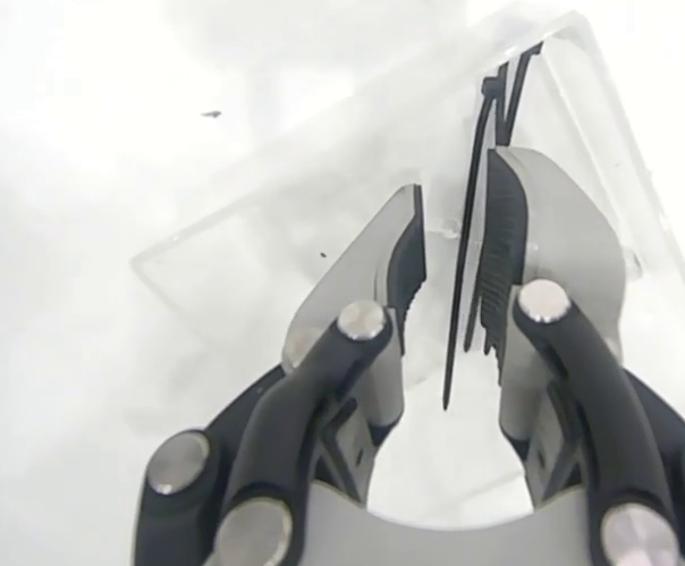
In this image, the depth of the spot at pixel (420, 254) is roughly 10.8 centimetres.
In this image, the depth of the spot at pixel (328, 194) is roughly 13.7 centimetres.
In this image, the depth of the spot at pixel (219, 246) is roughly 15.0 centimetres.
